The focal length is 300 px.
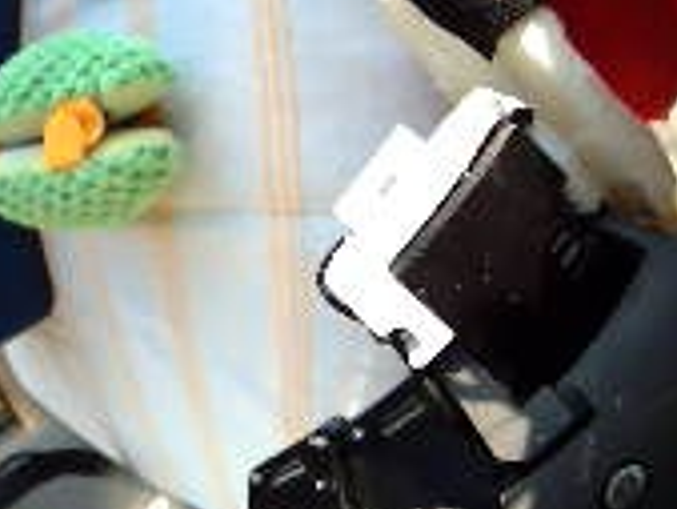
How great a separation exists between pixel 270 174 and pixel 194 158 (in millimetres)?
35

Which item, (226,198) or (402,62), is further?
(226,198)

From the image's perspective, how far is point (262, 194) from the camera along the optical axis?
0.11 meters

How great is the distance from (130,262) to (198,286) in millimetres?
48

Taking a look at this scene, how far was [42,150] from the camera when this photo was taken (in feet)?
0.22

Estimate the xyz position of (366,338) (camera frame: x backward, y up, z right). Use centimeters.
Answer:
(-12.7, -3.4, 1.2)

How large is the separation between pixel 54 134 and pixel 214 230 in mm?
75

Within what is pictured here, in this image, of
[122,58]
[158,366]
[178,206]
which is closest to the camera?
[122,58]

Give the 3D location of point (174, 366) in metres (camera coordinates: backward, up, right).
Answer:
(-0.161, -0.072, -0.094)

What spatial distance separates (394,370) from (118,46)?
16.3cm

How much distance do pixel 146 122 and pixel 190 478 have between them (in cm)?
29.3

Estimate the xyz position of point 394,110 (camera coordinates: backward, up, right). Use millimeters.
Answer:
(-95, 46, 20)

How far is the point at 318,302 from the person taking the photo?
125 millimetres

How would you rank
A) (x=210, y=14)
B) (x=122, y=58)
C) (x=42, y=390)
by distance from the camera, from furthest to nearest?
(x=42, y=390)
(x=210, y=14)
(x=122, y=58)

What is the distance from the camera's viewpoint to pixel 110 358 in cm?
17.9

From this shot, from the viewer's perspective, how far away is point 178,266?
13.3 cm

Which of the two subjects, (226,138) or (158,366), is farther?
(158,366)

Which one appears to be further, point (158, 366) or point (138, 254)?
point (158, 366)

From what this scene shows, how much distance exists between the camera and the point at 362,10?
83 mm

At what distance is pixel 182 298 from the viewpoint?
0.458 feet

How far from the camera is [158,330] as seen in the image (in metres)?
0.15

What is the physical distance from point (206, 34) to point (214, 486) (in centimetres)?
31.9

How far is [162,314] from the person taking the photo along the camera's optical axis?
147 mm
